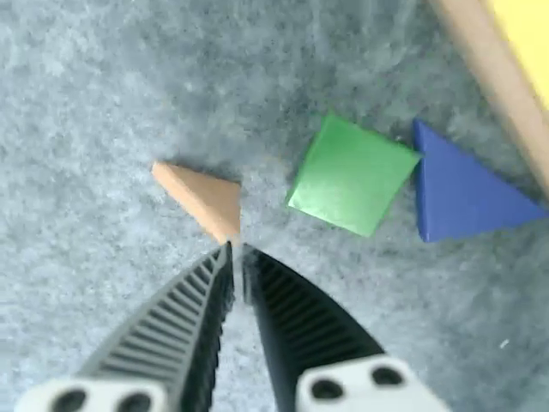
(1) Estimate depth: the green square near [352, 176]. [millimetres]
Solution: Maybe 142 millimetres.
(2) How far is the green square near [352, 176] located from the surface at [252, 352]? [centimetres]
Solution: It's about 10.2 centimetres.
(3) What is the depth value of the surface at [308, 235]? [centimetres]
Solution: It's roughly 16.5 centimetres from the lens.
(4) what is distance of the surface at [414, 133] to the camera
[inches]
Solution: Approximately 5.6 inches.
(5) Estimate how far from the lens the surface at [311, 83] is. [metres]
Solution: Close to 0.138 metres.
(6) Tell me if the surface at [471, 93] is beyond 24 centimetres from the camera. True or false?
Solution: False
